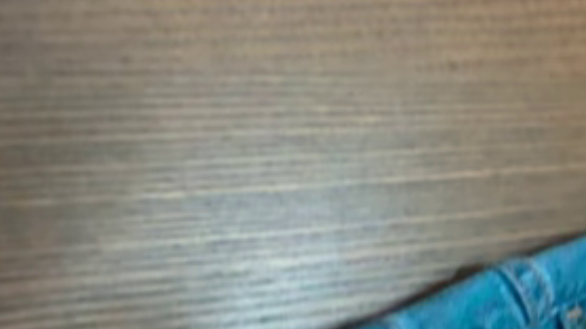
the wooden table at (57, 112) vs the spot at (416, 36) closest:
the wooden table at (57, 112)
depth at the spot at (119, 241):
20.3 centimetres
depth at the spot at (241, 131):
21.8 centimetres
